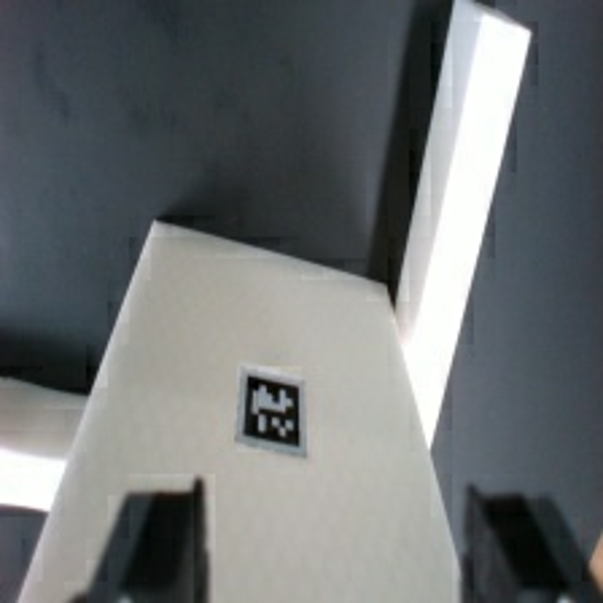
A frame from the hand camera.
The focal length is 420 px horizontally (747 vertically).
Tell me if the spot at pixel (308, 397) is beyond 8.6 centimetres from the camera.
yep
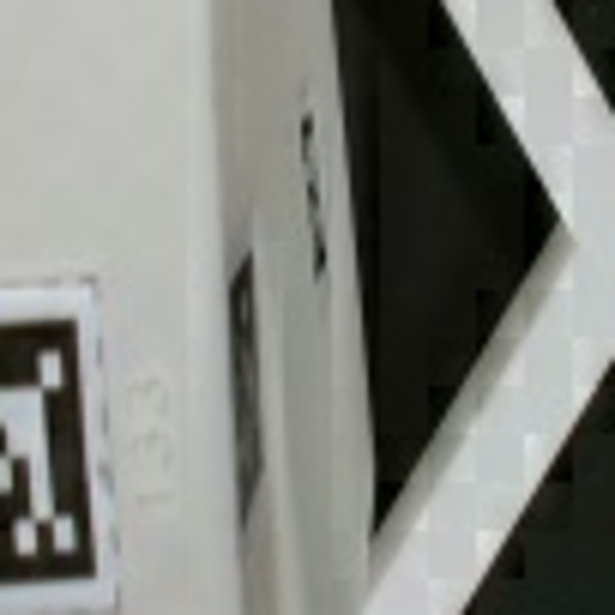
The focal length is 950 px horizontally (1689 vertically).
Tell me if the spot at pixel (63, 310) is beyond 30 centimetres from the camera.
nope
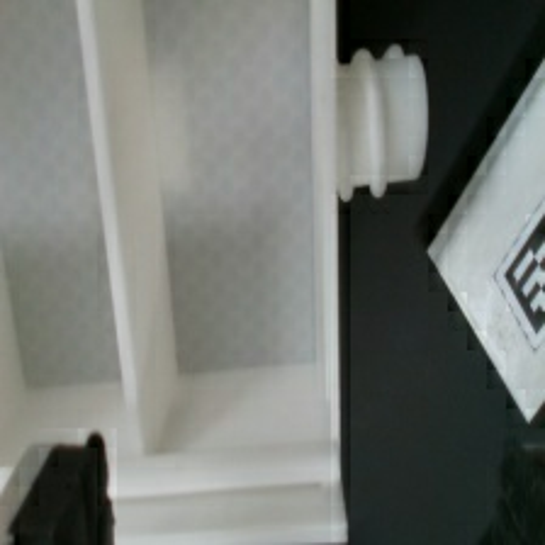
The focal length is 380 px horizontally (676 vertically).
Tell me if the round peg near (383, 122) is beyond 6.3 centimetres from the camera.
yep
